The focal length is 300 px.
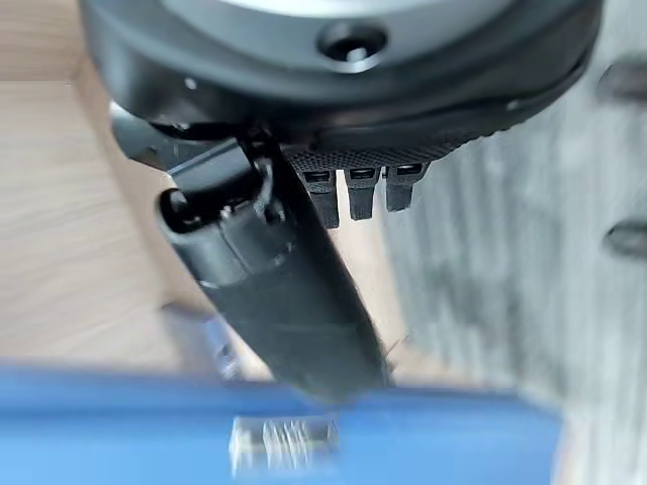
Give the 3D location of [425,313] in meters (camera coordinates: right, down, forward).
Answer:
(0.262, 0.158, 0.775)

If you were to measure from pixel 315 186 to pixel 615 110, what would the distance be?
54.2 centimetres

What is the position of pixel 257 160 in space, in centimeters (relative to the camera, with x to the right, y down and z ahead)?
(-1.3, -1.8, 6.0)

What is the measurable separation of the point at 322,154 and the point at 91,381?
113 mm

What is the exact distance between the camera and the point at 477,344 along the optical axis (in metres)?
0.72

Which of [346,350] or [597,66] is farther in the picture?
[597,66]

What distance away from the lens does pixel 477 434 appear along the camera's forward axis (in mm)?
147

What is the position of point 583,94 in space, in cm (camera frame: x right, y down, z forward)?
(38.1, -22.8, 44.3)

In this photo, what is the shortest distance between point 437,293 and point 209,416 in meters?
0.69

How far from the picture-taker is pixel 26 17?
1.046 ft

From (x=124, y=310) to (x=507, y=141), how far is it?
30.64 inches

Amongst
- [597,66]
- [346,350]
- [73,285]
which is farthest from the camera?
[73,285]

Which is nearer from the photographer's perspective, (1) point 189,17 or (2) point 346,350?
(1) point 189,17

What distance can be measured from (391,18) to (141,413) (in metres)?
0.13

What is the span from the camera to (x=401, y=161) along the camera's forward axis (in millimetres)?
86

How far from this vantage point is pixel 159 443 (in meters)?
0.11

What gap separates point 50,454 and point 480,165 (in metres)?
0.65

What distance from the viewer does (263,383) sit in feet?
0.42

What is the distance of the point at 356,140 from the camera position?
67 mm

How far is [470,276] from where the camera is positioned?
2.185ft

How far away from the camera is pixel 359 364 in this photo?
0.09 metres

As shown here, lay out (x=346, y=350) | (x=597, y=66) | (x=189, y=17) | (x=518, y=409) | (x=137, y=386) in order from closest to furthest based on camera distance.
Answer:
(x=189, y=17), (x=346, y=350), (x=137, y=386), (x=518, y=409), (x=597, y=66)

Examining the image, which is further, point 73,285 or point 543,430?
point 73,285
